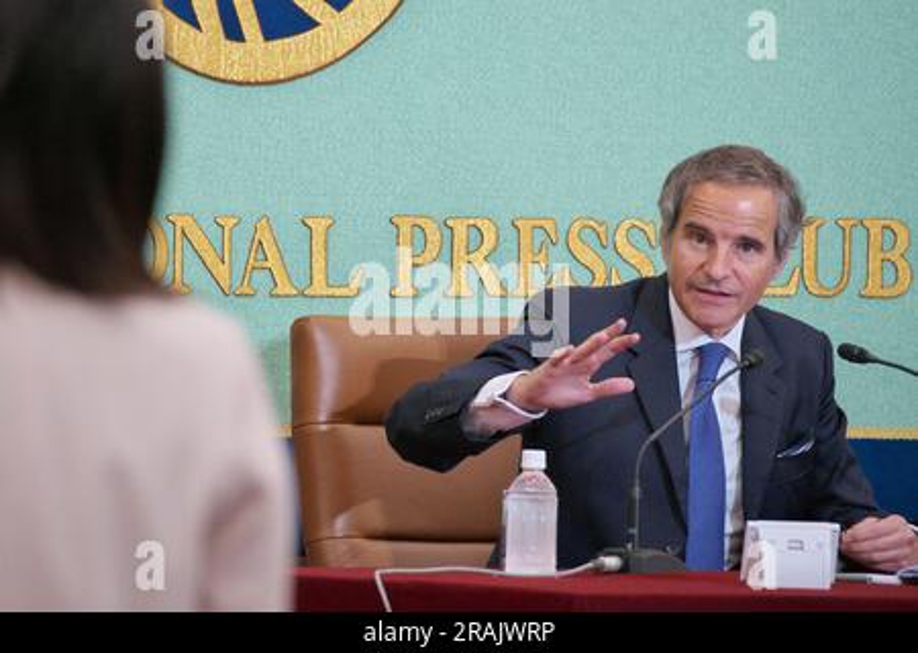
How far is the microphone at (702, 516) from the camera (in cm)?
509.3
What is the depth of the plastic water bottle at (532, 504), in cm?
555.8
